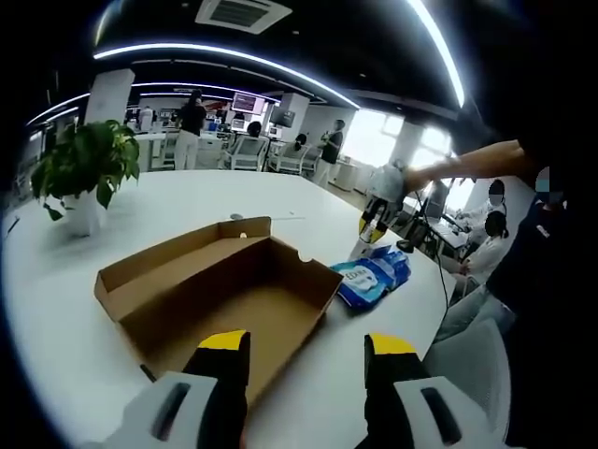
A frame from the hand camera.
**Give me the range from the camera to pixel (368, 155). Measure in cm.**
443.4

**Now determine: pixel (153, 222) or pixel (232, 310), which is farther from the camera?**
pixel (153, 222)

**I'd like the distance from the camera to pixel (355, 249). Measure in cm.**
51.4

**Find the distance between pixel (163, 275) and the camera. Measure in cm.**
23.3

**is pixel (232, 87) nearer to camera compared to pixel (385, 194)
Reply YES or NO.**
NO

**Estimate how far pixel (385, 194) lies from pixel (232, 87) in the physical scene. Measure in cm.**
645.7

